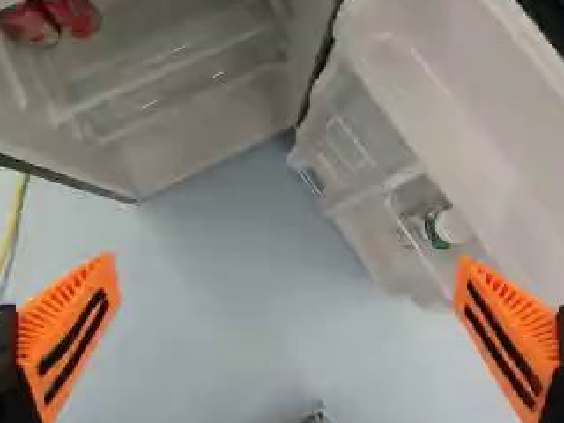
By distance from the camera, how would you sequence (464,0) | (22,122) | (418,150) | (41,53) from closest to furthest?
(464,0) < (418,150) < (22,122) < (41,53)

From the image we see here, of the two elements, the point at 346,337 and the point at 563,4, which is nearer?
the point at 563,4

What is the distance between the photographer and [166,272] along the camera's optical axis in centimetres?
98.4

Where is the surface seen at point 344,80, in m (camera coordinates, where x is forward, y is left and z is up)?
(0.463, -0.070, 0.149)

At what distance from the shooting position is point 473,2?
0.293 meters

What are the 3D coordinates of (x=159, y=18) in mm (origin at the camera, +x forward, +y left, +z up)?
(667, 202, 318)

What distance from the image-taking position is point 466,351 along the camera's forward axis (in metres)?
1.041

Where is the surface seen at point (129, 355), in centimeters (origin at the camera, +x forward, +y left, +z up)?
(96.5, 33.7, -31.4)

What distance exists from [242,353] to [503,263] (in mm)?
724

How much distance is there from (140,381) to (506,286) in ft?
3.192

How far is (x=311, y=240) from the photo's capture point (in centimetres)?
103.5

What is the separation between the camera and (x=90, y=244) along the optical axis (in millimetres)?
969

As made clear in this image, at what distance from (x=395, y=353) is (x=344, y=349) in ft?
0.404

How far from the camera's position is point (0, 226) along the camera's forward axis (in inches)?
37.61

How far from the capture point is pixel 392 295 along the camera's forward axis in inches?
40.62

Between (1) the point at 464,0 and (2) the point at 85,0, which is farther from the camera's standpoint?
(2) the point at 85,0

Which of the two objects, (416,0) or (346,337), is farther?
(346,337)

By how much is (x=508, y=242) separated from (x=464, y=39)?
193mm

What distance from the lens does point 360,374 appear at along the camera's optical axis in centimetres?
101.6

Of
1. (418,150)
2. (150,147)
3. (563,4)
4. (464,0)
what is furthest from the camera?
(150,147)

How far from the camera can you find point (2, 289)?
3.115ft

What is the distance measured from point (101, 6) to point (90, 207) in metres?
0.498

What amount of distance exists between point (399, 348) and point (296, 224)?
378 mm
